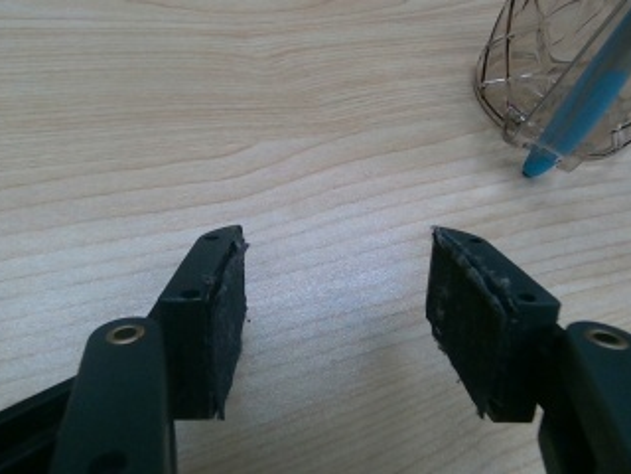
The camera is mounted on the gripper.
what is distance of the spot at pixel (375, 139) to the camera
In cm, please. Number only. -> 16.0
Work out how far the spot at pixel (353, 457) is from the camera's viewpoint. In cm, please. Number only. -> 10.0
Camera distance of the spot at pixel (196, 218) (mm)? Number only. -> 128
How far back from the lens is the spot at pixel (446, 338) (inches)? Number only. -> 4.1
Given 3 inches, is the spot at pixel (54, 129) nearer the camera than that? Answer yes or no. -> No
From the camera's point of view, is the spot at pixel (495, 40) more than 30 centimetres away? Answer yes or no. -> No
